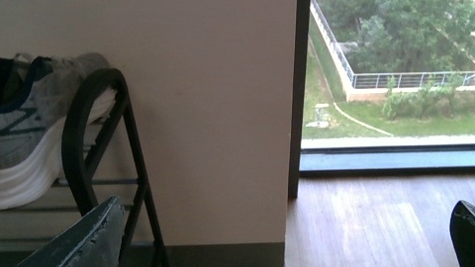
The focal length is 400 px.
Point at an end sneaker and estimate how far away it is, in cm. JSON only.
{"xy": [5, 125], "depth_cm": 35.8}
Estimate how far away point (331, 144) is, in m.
1.183
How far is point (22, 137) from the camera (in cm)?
36.8
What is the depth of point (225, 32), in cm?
53.5
